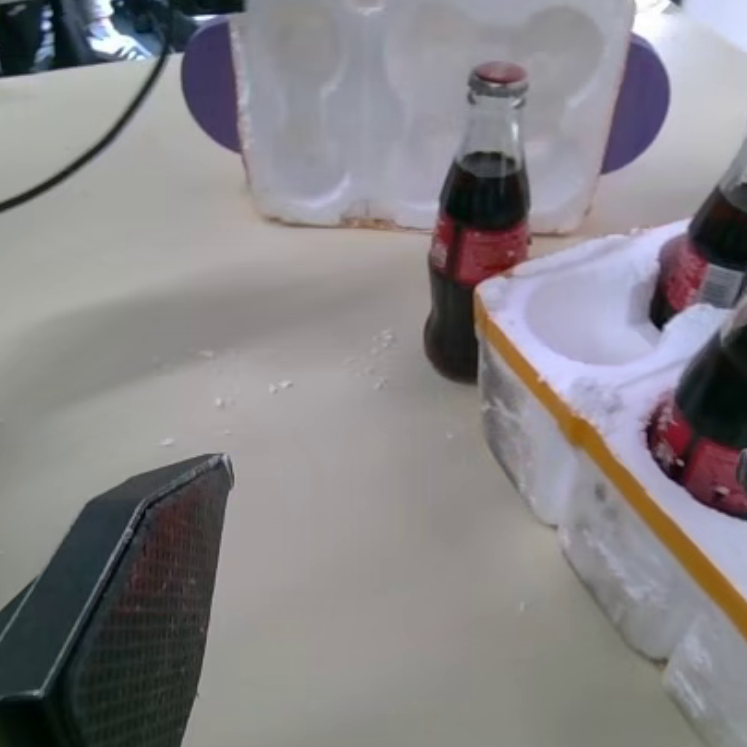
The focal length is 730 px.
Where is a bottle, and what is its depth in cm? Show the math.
Pixel: (484, 237)
Edge pixels: (452, 379), (517, 65)
Size in pixels = sqrt((517 - 452)^2 + (379 - 65)^2) = 321 px
Actual size: about 17.5 cm
Depth = focal length * actual size / size in pixels = 730 * 17.5 / 321 = 39.8 cm
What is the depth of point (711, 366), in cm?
25.8
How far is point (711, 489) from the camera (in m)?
0.271
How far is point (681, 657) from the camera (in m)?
0.288
